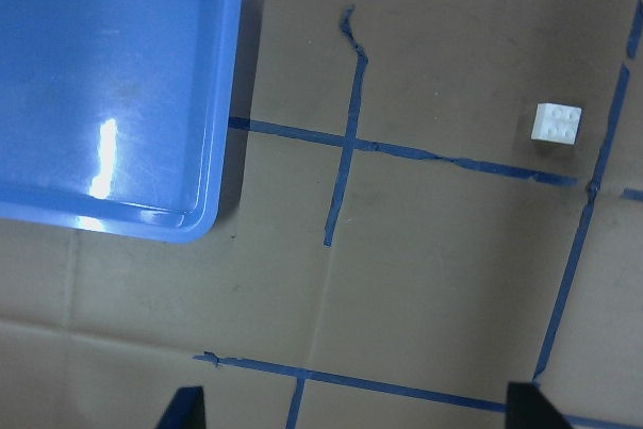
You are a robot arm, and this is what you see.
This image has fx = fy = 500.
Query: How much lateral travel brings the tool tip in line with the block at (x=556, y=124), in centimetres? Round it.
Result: Best guess: 20 centimetres right.
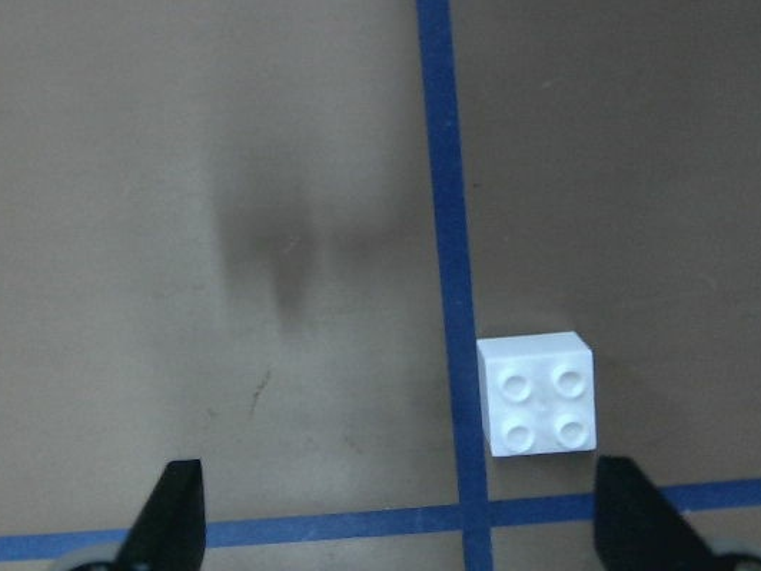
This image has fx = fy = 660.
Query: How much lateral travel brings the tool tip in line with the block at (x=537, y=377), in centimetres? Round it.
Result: Best guess: 4 centimetres right.
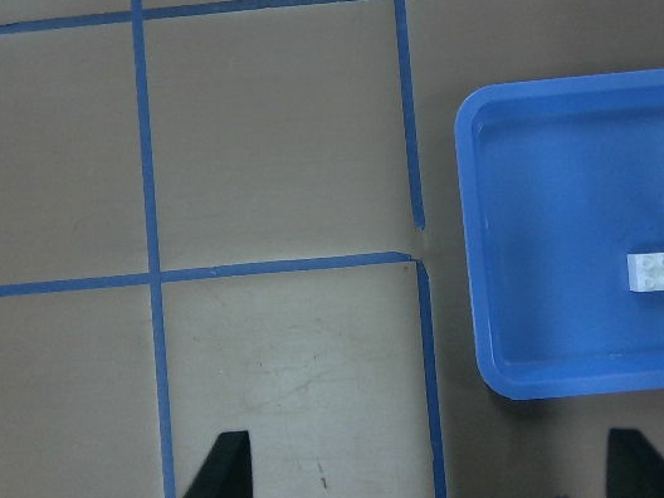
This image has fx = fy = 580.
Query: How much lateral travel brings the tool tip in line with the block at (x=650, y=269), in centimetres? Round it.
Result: Best guess: 21 centimetres right.
